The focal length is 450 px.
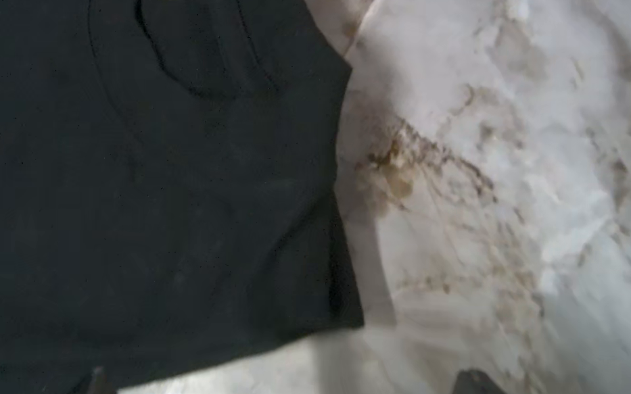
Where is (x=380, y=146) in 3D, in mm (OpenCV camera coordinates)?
(22, -18, 161)

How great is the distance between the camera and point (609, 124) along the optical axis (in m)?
0.149

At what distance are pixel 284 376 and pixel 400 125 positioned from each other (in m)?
0.087

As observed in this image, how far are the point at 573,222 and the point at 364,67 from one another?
8.2 centimetres

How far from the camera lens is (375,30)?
6.66 inches

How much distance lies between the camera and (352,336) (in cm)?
15.2

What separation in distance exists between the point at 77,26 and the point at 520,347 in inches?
7.50

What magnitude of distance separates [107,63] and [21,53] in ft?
0.148

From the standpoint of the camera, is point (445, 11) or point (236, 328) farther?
point (445, 11)

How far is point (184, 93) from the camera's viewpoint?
0.153 m

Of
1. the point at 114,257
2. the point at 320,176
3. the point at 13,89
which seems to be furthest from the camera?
the point at 13,89

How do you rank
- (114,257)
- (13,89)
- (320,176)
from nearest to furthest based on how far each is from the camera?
(320,176) < (114,257) < (13,89)

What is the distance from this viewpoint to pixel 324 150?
0.443ft

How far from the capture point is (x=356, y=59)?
16.8 cm

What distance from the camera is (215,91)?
0.149 metres

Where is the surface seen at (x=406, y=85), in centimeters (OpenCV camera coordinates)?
(3.2, -3.8, 16.3)

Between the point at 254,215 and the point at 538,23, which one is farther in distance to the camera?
the point at 538,23

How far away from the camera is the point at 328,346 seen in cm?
15.3

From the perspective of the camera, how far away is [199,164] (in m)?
0.147

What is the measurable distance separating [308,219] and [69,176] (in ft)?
0.309

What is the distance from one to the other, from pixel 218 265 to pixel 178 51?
2.88 inches

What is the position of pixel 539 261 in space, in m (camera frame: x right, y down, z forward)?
(0.067, 0.017, 0.146)
